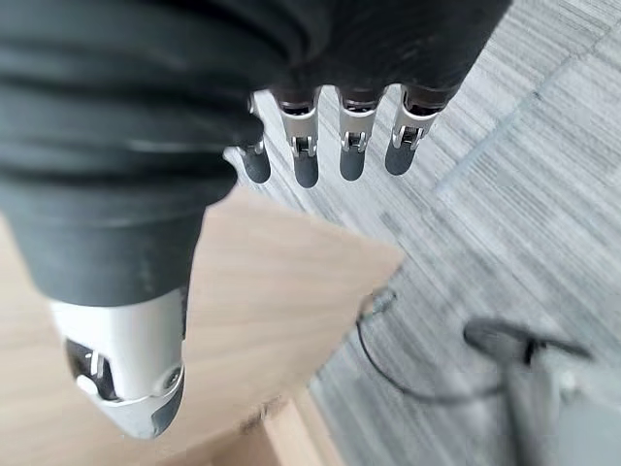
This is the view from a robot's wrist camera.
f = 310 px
Out of the spot at pixel 415,208 and the spot at pixel 574,258, the one further from the camera is the spot at pixel 415,208.
The spot at pixel 447,202 is more remote from the camera than the spot at pixel 302,125 by 48.1 cm.
The camera sees the spot at pixel 354,422 at a depth of 67.0 cm.
The distance from the spot at pixel 354,422 to the spot at pixel 447,202 is 51.1 cm.
